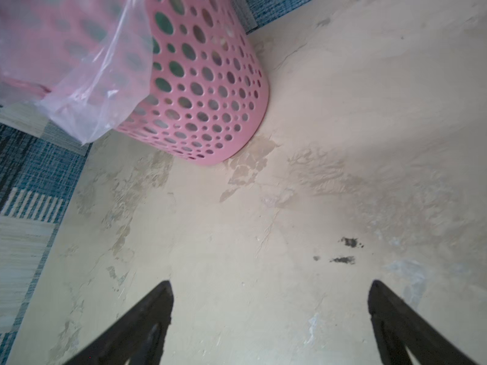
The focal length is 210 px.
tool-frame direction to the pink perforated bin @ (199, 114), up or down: up
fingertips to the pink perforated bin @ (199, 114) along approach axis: 0.183 m
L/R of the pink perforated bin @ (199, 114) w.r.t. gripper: left
